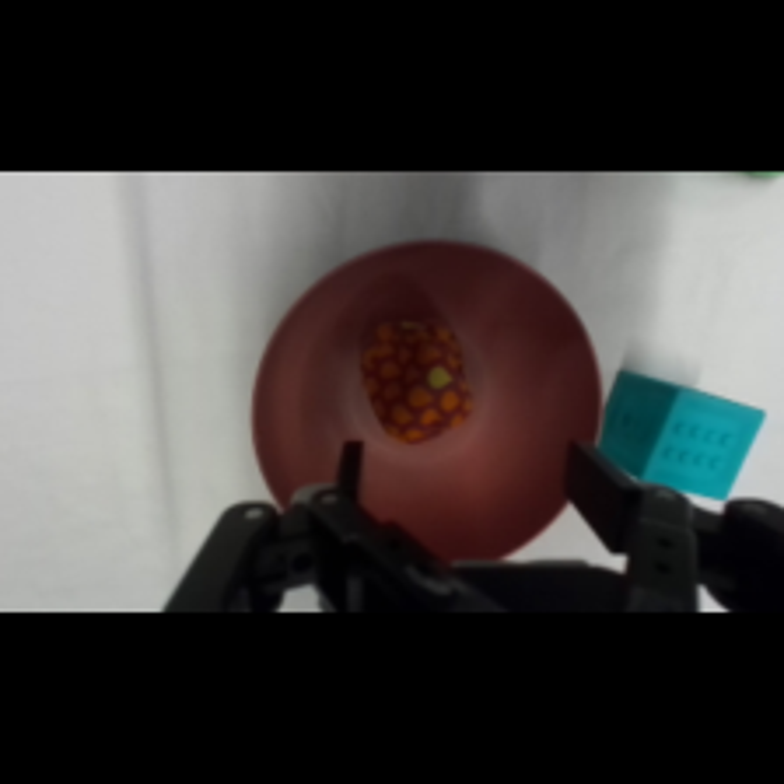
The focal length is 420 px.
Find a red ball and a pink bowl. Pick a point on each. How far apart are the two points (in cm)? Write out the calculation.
Red ball: at (418, 379), depth ≈ 24.1 cm
Pink bowl: at (316, 351), depth ≈ 23.8 cm
Difference across the image ≈ 5.9 cm
Depth difference = 24.1 − 23.8 = 0.3 cm
Straight-line distance = √(difference across the image² + depth difference²) = √(5.9² + 0.3²) = 5.9 cm
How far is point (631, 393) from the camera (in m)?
0.26
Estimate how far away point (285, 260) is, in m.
0.24
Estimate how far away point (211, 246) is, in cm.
23.9
